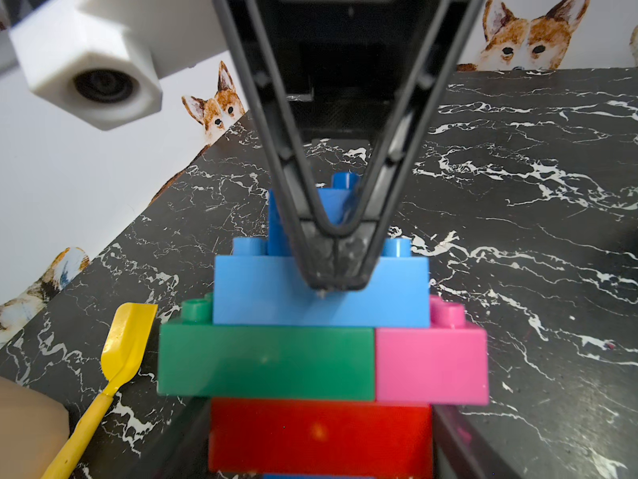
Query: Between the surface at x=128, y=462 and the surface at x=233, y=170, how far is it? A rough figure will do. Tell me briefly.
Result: They're about 42 cm apart.
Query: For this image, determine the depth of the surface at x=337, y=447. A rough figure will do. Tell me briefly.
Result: It's about 7 cm away.
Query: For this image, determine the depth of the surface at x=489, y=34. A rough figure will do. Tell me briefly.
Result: Looks like 50 cm.
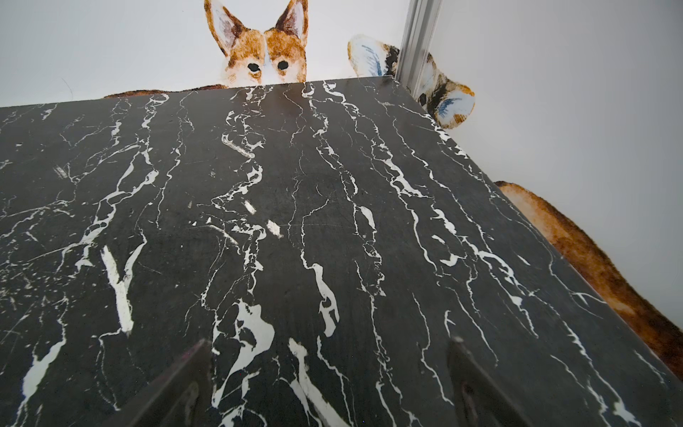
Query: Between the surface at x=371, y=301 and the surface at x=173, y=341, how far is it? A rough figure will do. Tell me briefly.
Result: They're about 14 cm apart.
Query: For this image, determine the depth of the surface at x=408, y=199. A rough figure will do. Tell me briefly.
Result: It's about 24 cm away.
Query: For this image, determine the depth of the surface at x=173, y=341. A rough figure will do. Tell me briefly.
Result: Looks like 16 cm.
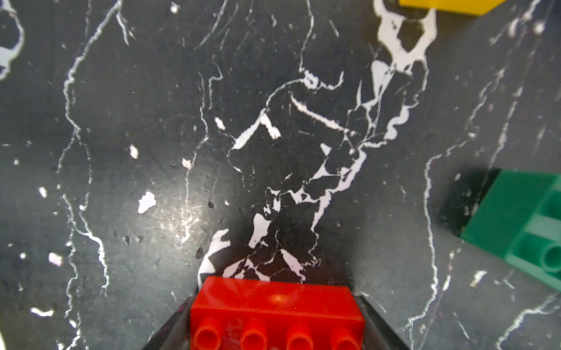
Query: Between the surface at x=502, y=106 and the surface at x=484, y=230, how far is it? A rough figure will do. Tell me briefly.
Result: They're about 5 cm apart.
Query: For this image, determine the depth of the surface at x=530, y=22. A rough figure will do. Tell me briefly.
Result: It's about 8 cm away.
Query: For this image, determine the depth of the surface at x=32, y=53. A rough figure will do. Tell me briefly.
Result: Looks like 8 cm.
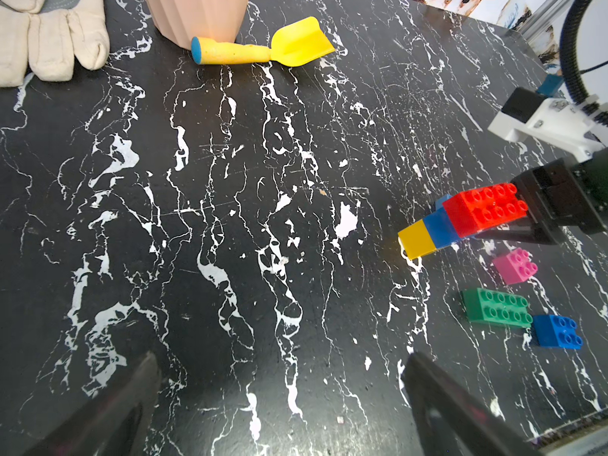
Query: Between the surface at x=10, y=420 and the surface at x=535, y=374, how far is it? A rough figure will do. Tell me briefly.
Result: They're about 46 cm apart.
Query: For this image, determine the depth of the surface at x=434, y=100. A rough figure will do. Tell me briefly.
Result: It's about 44 cm away.
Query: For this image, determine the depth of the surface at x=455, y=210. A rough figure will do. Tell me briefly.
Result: Looks like 23 cm.
